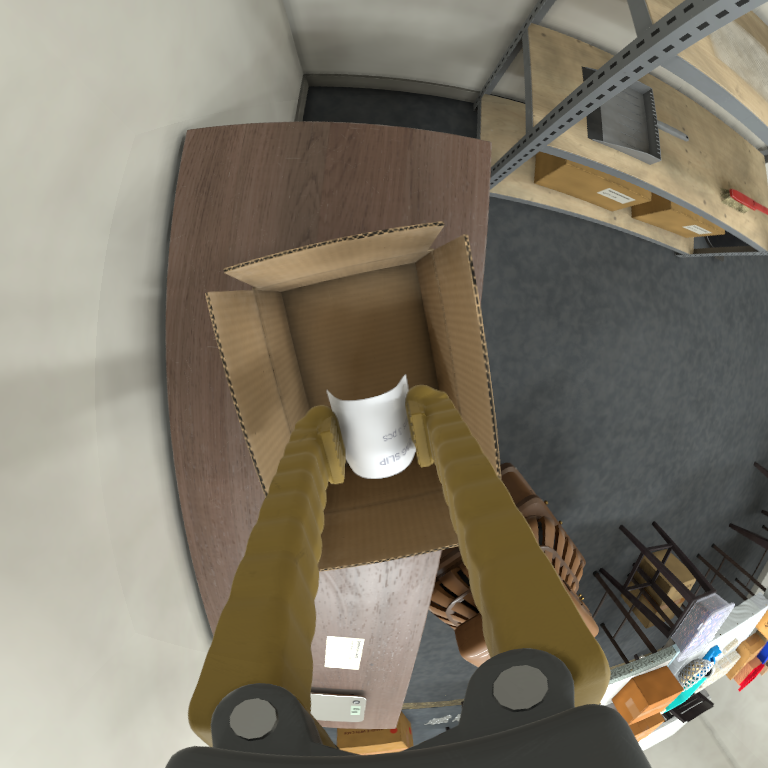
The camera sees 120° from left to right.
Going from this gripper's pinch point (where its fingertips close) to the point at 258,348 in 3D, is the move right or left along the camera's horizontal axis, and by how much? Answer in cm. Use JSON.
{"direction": "left", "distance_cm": 11.3}

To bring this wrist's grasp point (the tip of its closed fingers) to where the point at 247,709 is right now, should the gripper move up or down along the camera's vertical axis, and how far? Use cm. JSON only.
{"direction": "down", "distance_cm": 2.9}

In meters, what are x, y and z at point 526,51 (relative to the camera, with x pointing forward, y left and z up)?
(0.619, -0.366, 0.855)

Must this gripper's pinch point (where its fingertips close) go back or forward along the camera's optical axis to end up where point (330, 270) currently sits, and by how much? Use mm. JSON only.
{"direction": "forward", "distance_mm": 113}

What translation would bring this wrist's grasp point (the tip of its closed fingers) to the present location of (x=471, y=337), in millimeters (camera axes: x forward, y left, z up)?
(63, -78, 67)

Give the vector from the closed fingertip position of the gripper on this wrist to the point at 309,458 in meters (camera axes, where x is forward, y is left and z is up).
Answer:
(-0.063, 0.029, -0.007)

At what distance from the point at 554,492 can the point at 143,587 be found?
1590 mm

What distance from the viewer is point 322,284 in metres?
0.464

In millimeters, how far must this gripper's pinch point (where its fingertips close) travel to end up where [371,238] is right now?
141

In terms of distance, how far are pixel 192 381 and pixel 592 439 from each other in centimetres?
157.2

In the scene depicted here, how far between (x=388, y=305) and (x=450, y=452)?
0.355 m

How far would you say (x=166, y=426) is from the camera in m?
0.517

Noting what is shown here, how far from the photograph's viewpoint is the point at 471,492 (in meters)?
0.112

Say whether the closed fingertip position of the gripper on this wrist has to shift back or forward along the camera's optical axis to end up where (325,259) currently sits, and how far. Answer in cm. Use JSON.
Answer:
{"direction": "forward", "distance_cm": 6.4}

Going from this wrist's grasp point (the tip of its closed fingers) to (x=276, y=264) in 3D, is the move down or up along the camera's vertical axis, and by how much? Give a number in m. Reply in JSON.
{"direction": "up", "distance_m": 0.123}

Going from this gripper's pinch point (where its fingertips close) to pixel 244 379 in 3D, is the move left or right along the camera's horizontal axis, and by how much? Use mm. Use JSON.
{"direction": "left", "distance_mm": 112}

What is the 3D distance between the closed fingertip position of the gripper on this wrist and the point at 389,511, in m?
0.195

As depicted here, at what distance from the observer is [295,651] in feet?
0.236

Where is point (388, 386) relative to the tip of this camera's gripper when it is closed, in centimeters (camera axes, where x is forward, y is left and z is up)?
(26.8, -1.2, 2.5)

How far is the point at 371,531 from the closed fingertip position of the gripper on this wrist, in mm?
182
